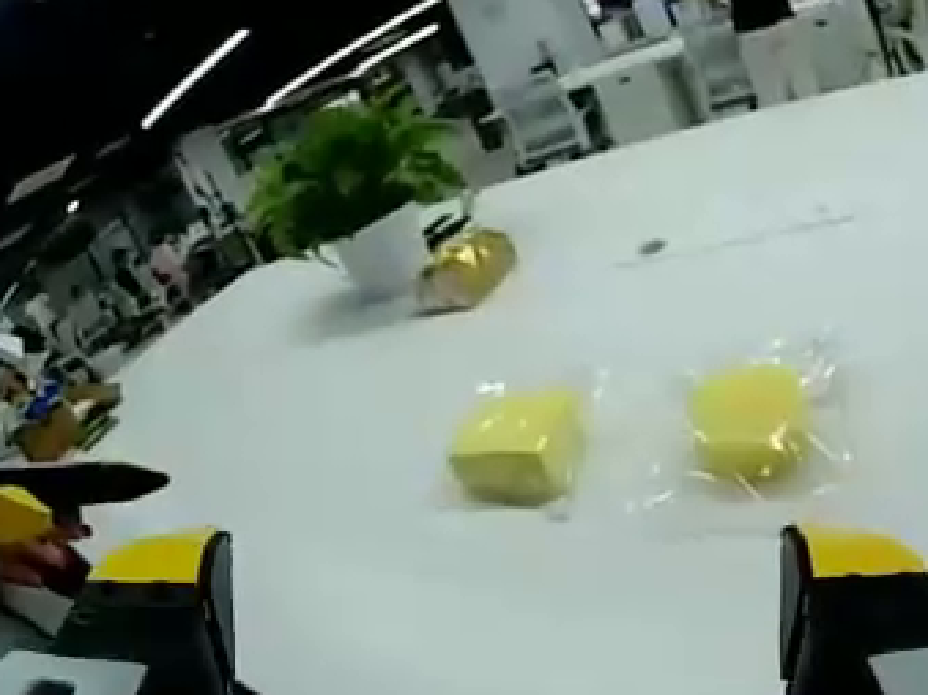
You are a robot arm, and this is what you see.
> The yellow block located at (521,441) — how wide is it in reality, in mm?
Somewhere near 98 millimetres.
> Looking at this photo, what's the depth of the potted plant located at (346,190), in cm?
Roughly 80.7 centimetres from the viewpoint.
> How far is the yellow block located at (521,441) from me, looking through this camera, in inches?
About 15.1 inches.
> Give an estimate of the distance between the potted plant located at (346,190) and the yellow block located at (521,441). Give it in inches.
They're about 21.4 inches apart.
